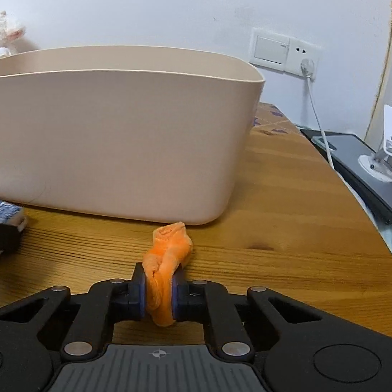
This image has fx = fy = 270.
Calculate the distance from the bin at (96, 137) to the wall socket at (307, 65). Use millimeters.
About 588 mm
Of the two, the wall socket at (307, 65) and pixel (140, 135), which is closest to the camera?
Pixel (140, 135)
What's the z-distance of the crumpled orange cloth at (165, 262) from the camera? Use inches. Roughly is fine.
About 5 in
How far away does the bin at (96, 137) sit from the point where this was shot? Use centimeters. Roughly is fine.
About 15 cm
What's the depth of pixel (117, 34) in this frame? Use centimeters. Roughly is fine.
About 50 cm
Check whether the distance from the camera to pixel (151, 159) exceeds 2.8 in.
Yep
